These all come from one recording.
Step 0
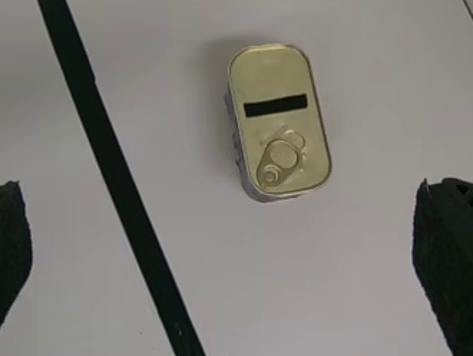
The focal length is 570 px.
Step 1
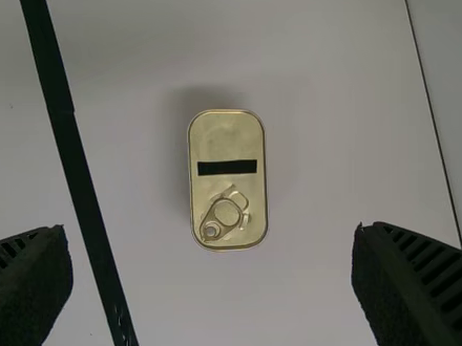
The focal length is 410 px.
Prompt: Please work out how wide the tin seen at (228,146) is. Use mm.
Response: 56 millimeters

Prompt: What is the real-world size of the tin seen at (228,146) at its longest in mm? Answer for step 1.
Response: 101 millimeters

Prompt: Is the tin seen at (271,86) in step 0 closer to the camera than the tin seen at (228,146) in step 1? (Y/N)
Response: N

